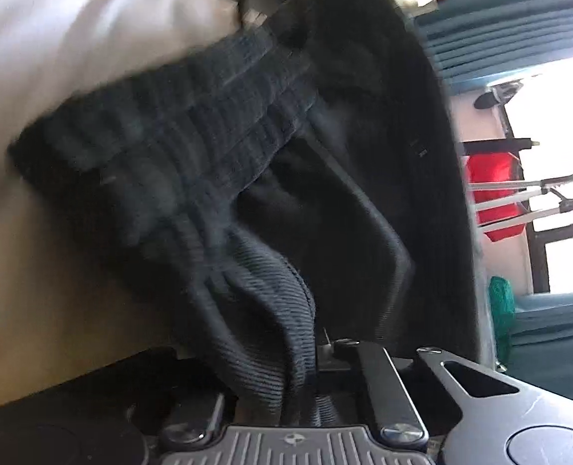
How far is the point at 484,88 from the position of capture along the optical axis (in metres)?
1.54

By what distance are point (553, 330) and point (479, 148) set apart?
1.18m

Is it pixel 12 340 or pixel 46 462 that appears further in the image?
pixel 12 340

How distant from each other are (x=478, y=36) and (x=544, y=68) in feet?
1.21

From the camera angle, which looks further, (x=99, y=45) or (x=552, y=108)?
(x=552, y=108)

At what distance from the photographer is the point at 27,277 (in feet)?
0.35

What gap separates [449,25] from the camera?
1.49 metres

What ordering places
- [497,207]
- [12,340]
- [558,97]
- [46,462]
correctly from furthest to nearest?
[558,97] > [497,207] > [12,340] > [46,462]

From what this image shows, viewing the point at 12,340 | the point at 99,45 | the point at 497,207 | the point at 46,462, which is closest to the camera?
the point at 46,462

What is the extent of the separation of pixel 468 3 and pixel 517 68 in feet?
1.37

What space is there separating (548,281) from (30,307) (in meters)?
2.12

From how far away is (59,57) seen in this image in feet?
0.43

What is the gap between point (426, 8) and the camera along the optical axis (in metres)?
1.42

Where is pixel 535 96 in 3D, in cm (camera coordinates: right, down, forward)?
(130.9, -72.3, 153.9)

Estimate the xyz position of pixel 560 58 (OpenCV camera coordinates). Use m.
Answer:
(1.290, -0.827, 1.255)

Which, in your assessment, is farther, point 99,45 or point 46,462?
point 99,45

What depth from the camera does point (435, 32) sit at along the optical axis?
154.3 cm

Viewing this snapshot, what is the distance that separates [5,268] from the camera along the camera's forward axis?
0.334 ft

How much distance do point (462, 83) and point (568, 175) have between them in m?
0.73

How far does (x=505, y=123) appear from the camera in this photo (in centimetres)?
154.7

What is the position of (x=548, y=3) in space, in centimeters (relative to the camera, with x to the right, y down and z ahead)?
(127.0, -112.8, 121.0)

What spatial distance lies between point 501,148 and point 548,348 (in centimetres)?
122.1

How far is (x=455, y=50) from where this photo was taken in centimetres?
151.0
